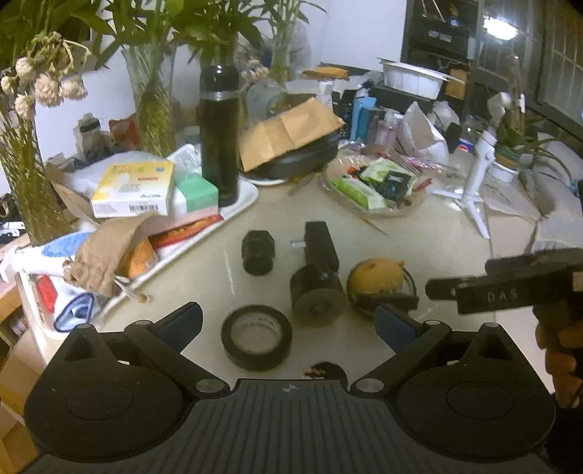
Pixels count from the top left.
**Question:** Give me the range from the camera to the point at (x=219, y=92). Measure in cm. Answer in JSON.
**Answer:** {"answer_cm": 34.5}

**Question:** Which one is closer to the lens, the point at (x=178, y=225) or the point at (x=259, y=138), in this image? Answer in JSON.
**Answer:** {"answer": "point at (x=178, y=225)"}

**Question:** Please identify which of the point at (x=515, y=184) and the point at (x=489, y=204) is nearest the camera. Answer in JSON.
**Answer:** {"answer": "point at (x=489, y=204)"}

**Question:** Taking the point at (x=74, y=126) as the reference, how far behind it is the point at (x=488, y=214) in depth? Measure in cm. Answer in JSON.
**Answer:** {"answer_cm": 43.7}

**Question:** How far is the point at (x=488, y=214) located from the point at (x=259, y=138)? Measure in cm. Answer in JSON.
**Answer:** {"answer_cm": 114.2}

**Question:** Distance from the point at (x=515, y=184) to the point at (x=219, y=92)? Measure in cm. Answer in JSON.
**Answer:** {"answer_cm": 176.2}

